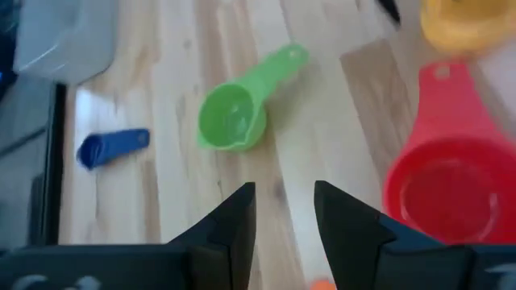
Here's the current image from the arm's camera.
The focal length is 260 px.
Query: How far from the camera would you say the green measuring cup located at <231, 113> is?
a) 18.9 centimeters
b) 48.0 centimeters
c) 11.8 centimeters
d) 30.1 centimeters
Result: d
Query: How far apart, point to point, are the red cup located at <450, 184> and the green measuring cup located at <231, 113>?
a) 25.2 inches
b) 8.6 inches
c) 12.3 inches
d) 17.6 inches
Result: b
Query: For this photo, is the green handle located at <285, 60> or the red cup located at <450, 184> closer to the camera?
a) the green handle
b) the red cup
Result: b
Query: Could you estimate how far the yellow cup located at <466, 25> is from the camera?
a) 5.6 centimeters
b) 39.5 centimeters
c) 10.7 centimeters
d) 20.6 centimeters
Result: d
